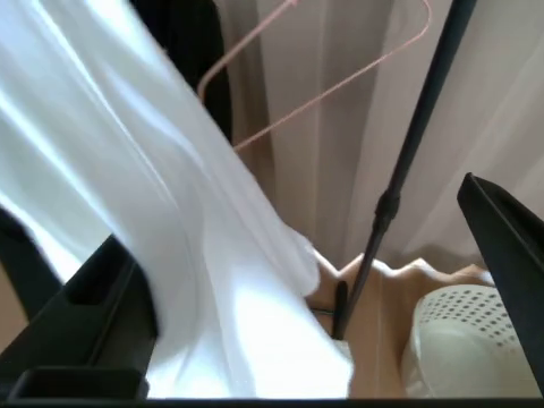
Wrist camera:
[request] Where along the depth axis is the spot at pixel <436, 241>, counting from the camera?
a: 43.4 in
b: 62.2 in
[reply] a
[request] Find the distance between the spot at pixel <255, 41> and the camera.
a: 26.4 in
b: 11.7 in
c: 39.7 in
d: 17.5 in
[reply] a
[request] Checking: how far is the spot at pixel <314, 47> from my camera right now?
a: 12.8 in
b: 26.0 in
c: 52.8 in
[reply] b
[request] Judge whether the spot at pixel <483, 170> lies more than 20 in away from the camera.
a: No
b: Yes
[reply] b
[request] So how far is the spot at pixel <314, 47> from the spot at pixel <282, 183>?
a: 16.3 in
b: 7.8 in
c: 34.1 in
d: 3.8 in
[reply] a
